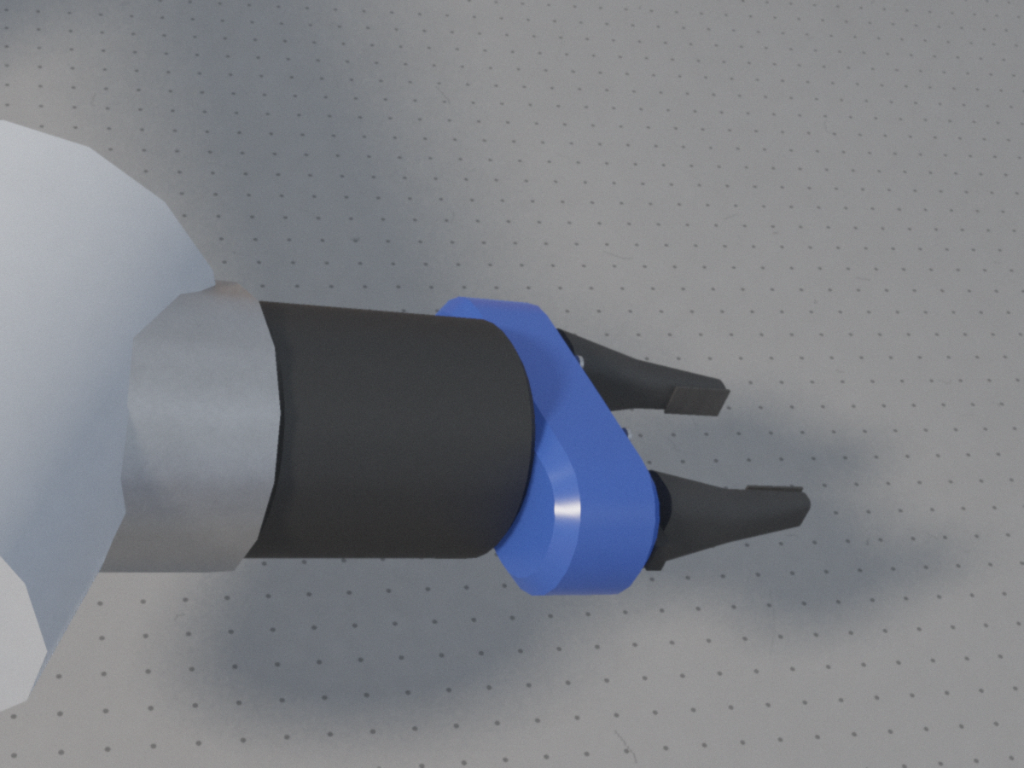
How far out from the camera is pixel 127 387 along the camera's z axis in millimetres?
401

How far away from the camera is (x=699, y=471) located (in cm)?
69.3

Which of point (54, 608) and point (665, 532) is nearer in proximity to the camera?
point (54, 608)

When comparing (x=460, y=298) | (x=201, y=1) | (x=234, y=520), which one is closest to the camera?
(x=234, y=520)

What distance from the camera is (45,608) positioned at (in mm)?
372

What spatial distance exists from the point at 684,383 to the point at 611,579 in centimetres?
10.2

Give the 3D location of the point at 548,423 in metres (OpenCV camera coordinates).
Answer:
(0.010, 0.011, 0.468)

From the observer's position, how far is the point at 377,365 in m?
0.442

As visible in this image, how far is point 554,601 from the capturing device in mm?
632

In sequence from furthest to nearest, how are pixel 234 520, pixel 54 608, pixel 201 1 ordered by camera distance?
pixel 201 1 → pixel 234 520 → pixel 54 608

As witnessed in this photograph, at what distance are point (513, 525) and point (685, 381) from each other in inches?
4.04

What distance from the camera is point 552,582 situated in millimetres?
460

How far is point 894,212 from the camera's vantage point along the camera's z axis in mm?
842

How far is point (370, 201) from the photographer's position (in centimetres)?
76.9

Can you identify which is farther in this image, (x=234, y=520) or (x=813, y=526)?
(x=813, y=526)

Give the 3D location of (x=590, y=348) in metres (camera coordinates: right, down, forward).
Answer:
(0.024, -0.011, 0.530)

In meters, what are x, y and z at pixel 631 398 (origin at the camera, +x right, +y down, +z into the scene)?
(0.037, 0.004, 0.541)

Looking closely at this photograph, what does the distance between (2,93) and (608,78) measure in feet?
0.975

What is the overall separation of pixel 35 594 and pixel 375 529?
105mm

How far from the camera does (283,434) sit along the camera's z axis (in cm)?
42.4

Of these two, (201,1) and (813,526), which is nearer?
(813,526)

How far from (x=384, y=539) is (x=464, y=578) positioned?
18.1 cm

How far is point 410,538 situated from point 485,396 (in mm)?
43
